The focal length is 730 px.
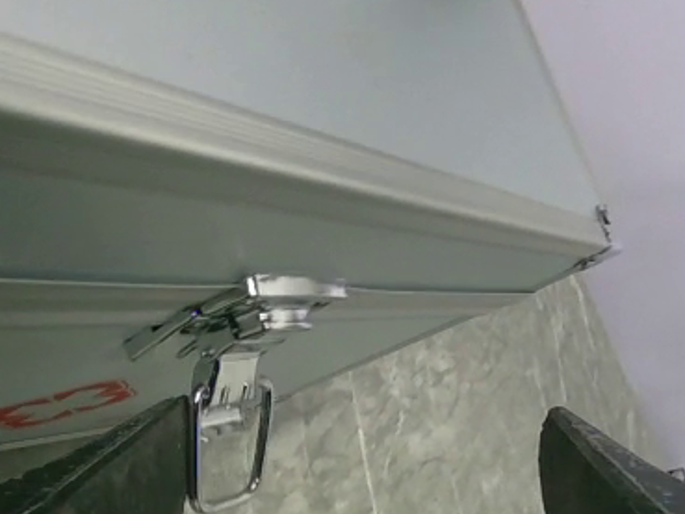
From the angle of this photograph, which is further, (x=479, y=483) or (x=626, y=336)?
(x=626, y=336)

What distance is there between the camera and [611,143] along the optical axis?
29.34 inches

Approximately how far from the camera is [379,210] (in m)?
0.13

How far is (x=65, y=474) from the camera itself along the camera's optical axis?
10.3 cm

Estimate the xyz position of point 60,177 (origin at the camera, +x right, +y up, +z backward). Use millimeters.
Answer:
(-33, 9, -88)

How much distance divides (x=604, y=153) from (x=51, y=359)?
27.47 inches

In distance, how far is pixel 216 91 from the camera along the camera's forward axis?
0.10 meters

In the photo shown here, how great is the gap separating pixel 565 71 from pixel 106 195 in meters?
0.75

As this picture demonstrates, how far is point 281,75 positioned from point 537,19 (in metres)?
0.74

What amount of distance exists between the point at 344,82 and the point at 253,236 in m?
0.03

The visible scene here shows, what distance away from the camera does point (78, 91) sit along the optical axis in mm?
82

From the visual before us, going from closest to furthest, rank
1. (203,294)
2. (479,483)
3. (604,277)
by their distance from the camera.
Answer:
(203,294)
(479,483)
(604,277)

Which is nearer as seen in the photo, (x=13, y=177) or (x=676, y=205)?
(x=13, y=177)

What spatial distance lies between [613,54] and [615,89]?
0.115ft

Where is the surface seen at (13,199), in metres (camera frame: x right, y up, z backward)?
(-0.039, 0.007, -0.089)

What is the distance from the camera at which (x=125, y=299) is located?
0.420ft

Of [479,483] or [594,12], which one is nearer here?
[479,483]

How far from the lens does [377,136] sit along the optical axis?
0.13 m

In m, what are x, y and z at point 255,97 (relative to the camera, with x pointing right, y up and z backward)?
(-0.012, 0.022, -0.106)

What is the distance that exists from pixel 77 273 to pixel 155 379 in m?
0.08

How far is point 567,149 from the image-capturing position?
0.21m

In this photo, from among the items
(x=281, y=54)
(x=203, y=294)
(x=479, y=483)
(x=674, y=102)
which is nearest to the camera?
(x=281, y=54)

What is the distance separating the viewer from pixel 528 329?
1.853 feet
